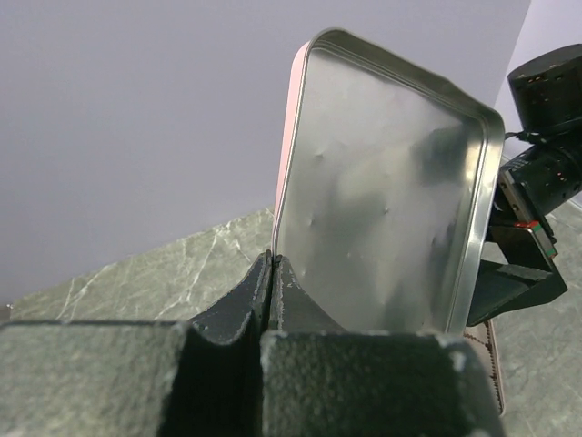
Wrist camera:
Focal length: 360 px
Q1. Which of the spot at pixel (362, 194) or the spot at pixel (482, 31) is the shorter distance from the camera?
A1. The spot at pixel (362, 194)

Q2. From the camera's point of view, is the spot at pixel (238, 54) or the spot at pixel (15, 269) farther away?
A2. The spot at pixel (15, 269)

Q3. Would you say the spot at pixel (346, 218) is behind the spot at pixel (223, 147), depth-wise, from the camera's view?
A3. No

